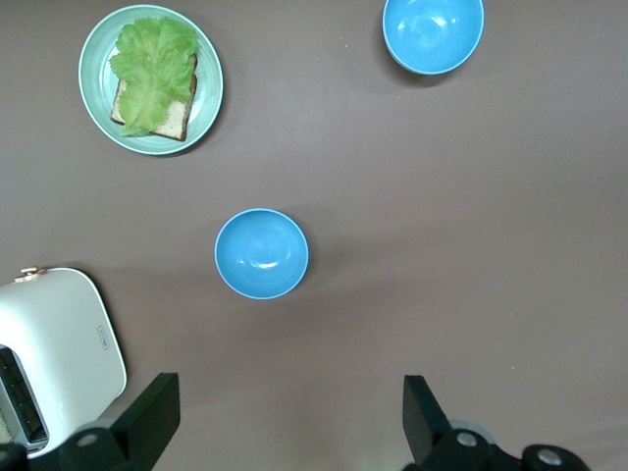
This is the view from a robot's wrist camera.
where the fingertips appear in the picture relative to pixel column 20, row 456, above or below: Above
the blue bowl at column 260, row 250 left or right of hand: Left
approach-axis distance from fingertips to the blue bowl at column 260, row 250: 43.1 cm
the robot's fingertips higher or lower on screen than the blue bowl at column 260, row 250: Lower
